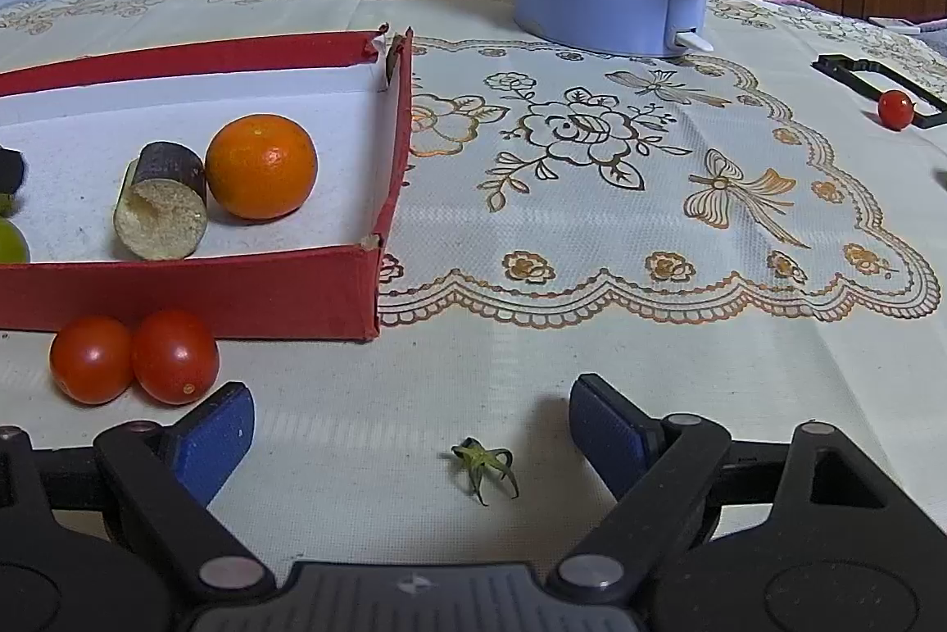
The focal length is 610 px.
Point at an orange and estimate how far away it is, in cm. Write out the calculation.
Position in the image: (262, 163)
Endpoints: (205, 167), (317, 167)
Size in the image = 317 - 205 = 112 px
Real size: about 4.2 cm
Depth = focal length * real size / size in the image = 610 * 4.2 / 112 = 22.9 cm
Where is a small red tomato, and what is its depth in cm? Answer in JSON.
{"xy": [175, 356], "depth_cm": 15.3}
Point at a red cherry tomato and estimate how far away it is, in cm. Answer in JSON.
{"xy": [894, 104], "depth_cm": 30.4}
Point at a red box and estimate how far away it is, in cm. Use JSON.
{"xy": [317, 288], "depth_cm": 16.8}
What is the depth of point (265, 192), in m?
0.217
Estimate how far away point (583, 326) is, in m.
0.184
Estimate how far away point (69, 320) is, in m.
0.172
